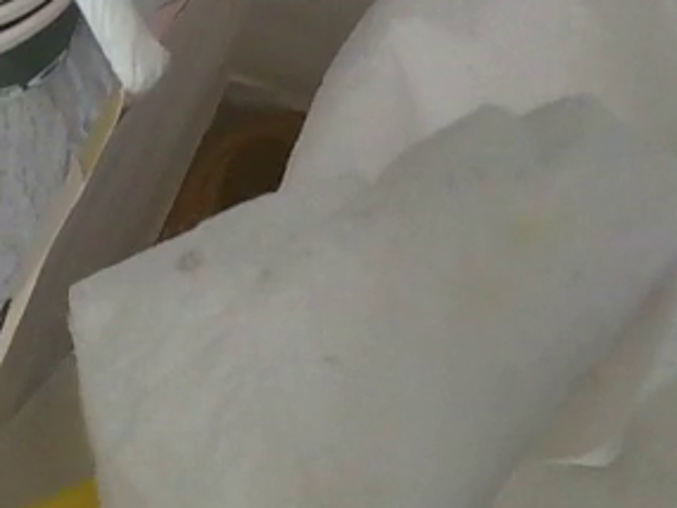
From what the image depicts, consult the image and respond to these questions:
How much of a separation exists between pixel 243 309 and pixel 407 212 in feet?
0.05

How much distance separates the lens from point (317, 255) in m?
0.07

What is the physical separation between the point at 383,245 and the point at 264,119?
0.25 m

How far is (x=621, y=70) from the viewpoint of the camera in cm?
9.8

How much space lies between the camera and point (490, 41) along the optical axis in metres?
0.10

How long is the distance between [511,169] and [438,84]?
23mm

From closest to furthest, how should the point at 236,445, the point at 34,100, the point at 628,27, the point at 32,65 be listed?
the point at 236,445 < the point at 628,27 < the point at 32,65 < the point at 34,100

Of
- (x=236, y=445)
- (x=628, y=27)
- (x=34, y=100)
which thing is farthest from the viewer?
(x=34, y=100)

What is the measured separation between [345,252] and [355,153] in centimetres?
2.5

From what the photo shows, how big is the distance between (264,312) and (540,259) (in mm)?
21

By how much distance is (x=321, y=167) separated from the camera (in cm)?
8.8

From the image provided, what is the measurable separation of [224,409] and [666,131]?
5.9 cm

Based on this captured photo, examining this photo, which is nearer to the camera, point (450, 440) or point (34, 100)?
point (450, 440)

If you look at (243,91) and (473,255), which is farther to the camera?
(243,91)

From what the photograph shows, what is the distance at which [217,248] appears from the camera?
6.7 cm

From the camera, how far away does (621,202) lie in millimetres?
78

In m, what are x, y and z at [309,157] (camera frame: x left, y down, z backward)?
(0.003, -0.009, -0.089)

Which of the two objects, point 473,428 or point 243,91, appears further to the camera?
point 243,91

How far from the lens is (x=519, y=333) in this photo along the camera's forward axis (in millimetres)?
66

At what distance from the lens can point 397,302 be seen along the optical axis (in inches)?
2.50

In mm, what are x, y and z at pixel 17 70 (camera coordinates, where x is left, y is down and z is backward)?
(105, -60, -291)

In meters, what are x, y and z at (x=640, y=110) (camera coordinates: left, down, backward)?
(-0.030, -0.015, -0.097)

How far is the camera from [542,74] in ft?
0.32
